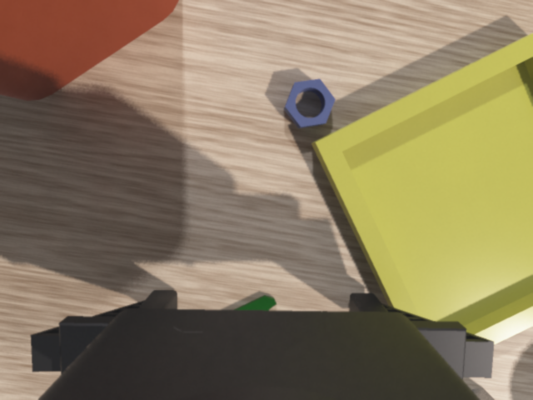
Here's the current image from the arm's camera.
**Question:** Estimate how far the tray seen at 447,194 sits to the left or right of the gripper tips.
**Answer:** It's 72 millimetres to the right.

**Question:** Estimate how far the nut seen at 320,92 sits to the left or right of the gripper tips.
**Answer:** It's 21 millimetres to the right.

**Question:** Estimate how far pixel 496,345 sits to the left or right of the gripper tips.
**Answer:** It's 97 millimetres to the right.

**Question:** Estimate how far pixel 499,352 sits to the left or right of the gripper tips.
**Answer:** It's 99 millimetres to the right.

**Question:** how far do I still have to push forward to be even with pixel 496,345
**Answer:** That'd be 5 millimetres.

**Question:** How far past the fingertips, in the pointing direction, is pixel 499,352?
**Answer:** 5 millimetres ahead.

